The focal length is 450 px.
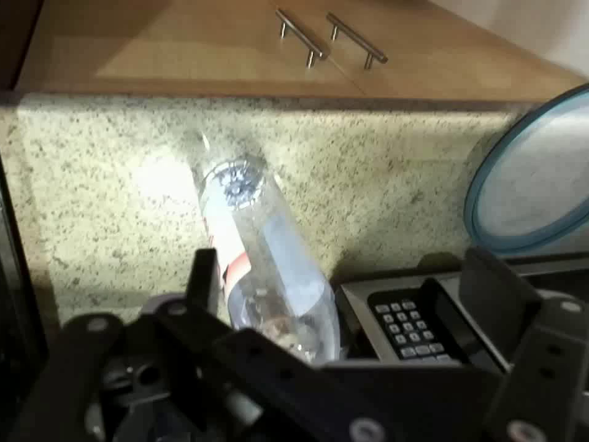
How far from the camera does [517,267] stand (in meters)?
0.736

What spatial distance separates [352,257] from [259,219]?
24.4 centimetres

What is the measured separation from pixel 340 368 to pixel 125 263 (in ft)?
1.376

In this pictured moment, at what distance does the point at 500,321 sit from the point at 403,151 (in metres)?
0.396

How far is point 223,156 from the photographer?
0.437 meters

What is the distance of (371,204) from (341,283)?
0.117 m

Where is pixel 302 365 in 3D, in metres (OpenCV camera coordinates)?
(0.001, 0.028, 0.088)

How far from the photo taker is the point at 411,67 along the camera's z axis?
0.713 m

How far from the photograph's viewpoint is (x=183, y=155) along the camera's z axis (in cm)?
42.0

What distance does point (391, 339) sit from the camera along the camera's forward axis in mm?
529

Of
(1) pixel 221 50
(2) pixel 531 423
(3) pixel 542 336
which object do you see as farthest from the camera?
(1) pixel 221 50

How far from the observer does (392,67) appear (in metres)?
0.694

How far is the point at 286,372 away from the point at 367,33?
33.31 inches

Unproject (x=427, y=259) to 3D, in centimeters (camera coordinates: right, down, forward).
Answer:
(18.7, 5.4, 65.3)

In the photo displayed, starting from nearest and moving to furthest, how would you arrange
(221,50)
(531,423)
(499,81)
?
(531,423) → (221,50) → (499,81)

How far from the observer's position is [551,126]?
0.575 m

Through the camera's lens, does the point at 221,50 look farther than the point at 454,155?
Yes

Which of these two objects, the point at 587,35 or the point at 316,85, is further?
the point at 587,35

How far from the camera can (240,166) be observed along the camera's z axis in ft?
1.438

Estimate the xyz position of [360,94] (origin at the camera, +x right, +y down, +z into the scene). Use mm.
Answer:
(82, -160, 575)

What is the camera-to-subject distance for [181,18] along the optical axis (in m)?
0.701

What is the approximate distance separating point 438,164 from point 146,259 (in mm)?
355

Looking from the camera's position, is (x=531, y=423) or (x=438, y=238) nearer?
(x=531, y=423)
